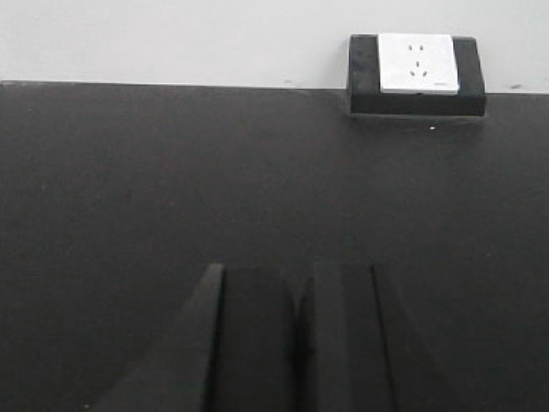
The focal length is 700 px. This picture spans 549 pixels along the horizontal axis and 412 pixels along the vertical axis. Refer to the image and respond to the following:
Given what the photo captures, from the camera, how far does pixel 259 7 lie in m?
0.782

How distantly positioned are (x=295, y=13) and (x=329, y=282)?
28.09 inches

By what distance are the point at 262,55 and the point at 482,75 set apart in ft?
0.851

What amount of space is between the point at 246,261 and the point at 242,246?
0.017m

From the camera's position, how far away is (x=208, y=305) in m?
0.107

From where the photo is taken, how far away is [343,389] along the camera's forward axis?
8.8 cm

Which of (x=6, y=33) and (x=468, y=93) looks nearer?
(x=468, y=93)

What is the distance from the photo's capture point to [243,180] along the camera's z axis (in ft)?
1.953

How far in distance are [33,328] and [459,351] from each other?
239 mm

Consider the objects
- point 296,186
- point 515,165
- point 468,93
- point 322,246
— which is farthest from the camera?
point 468,93

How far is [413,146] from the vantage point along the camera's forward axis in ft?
2.191

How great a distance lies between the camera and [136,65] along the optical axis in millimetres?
819

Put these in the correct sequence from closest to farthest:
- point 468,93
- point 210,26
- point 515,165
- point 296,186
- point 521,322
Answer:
point 521,322, point 296,186, point 515,165, point 468,93, point 210,26

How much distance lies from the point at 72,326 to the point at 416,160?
348 mm

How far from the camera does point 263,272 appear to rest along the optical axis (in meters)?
0.117

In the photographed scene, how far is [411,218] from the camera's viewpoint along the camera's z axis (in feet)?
1.773

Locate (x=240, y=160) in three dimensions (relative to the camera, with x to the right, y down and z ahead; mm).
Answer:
(-30, -41, 633)

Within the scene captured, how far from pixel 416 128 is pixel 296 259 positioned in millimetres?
286

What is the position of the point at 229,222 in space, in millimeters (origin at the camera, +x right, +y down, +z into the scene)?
(-33, 12, 529)

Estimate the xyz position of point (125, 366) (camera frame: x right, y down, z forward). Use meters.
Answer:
(-0.078, 0.084, 0.387)

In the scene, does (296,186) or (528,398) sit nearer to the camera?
(528,398)

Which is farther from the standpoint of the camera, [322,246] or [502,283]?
[322,246]

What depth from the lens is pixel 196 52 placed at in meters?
0.811
